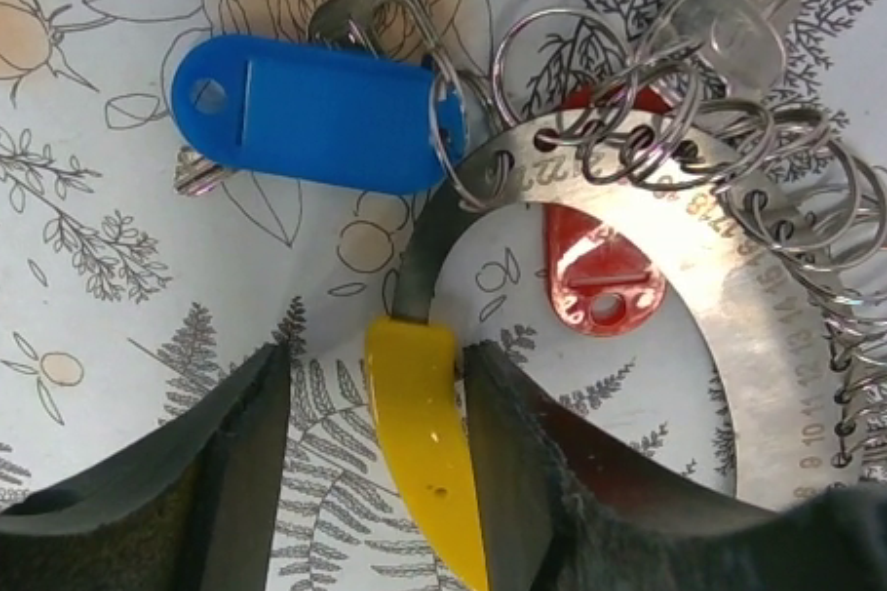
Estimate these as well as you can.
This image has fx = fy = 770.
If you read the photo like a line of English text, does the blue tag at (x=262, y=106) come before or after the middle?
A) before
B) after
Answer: A) before
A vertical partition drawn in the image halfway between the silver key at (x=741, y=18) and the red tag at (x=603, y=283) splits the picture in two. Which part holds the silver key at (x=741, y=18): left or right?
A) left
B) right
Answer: B) right
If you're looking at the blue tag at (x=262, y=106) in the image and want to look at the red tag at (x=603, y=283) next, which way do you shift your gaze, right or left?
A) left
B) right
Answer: B) right
